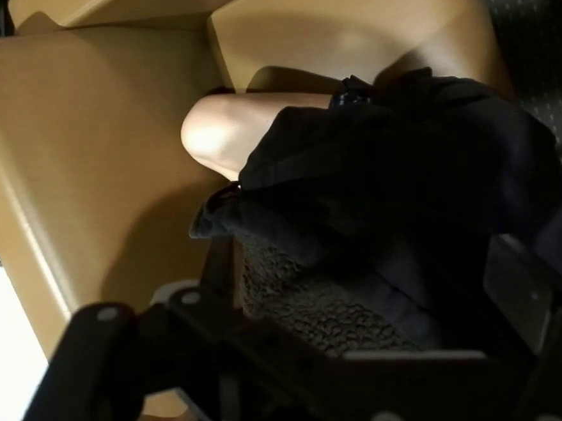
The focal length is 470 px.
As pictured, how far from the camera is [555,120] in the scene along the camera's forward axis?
1.120 metres

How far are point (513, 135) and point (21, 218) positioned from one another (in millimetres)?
689

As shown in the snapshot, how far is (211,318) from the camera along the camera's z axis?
108 mm

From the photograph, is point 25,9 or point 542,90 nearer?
point 25,9

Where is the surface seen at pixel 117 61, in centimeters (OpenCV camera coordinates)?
(-28.4, -25.9, 81.0)

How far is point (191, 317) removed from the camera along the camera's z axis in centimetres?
10.8

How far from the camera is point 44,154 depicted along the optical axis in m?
0.716

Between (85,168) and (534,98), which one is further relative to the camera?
(534,98)

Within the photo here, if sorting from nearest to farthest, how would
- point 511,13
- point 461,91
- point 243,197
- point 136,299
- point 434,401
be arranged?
point 434,401
point 243,197
point 461,91
point 136,299
point 511,13

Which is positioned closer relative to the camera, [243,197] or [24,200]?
[243,197]

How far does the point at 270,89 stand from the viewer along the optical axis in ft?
3.016

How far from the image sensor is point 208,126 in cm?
75.5

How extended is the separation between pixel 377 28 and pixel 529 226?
496 mm

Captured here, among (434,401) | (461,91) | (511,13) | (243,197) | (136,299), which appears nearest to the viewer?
(434,401)

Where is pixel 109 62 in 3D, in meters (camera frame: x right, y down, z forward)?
(-0.294, -0.253, 0.799)

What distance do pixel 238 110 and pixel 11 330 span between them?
29.86 inches

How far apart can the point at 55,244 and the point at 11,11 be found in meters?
0.437

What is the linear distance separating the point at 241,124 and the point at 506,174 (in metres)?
0.406

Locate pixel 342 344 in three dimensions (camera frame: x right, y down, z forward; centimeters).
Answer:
(4.1, 8.9, 31.4)

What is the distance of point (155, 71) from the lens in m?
0.855

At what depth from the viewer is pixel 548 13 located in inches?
42.10

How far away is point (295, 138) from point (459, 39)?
1.657 feet

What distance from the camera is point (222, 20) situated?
938 mm
